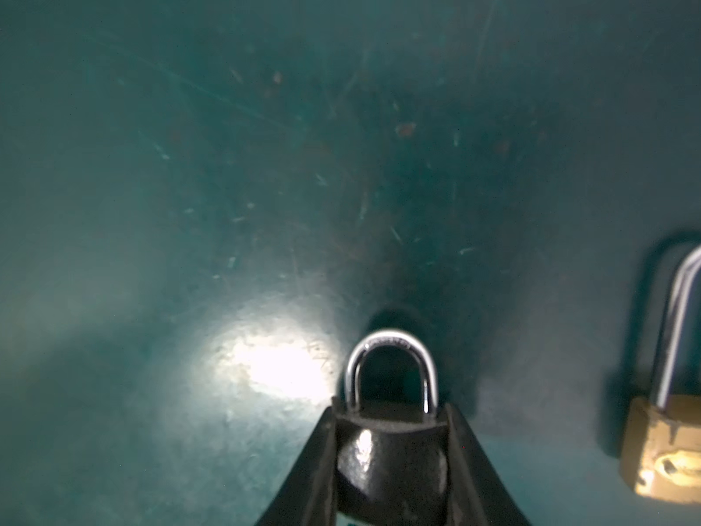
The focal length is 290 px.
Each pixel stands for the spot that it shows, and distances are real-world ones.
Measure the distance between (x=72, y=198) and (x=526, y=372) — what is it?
0.15 metres

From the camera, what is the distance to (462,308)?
0.284ft

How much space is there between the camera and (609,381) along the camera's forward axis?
0.08m

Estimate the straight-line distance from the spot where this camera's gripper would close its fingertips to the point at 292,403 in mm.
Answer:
33

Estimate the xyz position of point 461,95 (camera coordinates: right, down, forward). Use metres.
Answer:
(0.030, -0.041, 0.073)

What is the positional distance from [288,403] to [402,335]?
48 millimetres

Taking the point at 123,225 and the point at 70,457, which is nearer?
the point at 123,225

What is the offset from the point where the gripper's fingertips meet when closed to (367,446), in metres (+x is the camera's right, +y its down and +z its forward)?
(-0.008, -0.003, -0.016)

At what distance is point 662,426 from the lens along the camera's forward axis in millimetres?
73

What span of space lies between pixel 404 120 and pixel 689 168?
0.08m

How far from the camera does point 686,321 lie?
7.4 cm

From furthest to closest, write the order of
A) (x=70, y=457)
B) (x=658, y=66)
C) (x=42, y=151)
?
1. (x=70, y=457)
2. (x=42, y=151)
3. (x=658, y=66)

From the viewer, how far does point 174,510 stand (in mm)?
126

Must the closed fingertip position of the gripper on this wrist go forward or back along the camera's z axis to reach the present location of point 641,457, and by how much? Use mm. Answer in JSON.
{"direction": "back", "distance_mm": 18}

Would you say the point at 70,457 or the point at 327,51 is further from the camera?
the point at 70,457

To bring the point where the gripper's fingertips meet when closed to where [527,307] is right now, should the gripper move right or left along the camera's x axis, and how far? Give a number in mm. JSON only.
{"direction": "right", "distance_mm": 40}

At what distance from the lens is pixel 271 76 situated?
0.08 metres

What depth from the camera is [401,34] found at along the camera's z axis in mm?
73

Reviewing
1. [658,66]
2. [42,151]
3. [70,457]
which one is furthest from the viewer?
[70,457]

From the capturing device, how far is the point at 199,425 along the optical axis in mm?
114

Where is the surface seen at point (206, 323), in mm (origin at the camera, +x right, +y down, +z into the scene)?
(-45, 18, 104)

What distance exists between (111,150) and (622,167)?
0.14 meters

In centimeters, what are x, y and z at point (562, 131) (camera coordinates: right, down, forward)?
(5.6, -3.3, 7.0)

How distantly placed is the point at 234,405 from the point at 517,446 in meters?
0.10

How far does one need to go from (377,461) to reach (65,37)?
0.13 metres

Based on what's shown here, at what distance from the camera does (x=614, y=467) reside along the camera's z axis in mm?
89

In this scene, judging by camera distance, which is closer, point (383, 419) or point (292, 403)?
point (383, 419)
